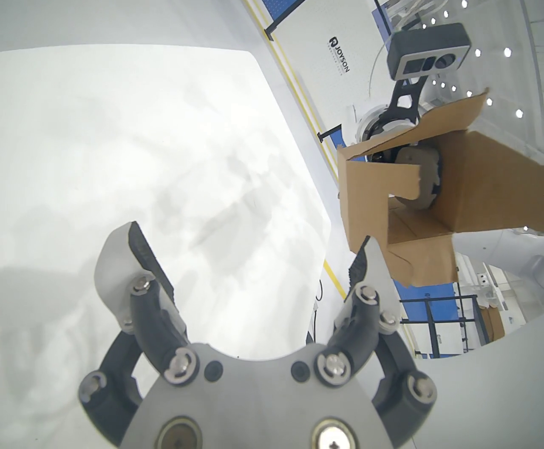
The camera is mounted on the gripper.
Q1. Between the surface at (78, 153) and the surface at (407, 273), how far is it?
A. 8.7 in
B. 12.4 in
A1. B. 12.4 in

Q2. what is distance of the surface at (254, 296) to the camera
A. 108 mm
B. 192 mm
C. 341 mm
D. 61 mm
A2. C. 341 mm

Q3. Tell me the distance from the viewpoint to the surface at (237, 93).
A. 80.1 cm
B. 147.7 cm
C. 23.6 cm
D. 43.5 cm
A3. D. 43.5 cm

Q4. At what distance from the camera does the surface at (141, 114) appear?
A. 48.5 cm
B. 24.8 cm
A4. B. 24.8 cm

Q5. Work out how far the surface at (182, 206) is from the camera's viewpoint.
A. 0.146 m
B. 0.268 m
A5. B. 0.268 m

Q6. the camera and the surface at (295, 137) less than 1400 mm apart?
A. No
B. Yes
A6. A. No

